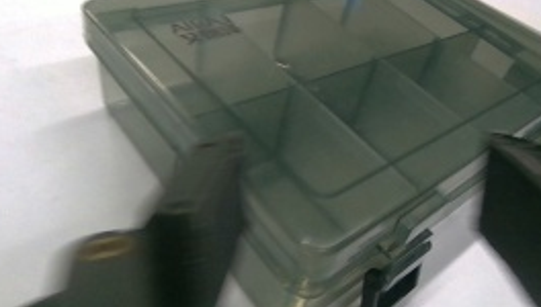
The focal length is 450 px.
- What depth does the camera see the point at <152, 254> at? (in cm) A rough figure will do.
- 7 cm.
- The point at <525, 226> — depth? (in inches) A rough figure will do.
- 3 in.
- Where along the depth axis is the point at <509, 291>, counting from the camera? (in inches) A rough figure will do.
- 7 in.
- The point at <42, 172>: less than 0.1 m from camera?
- No.
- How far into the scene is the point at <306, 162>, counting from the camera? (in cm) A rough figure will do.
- 16 cm.
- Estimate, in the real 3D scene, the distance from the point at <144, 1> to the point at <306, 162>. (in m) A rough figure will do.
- 0.10 m.
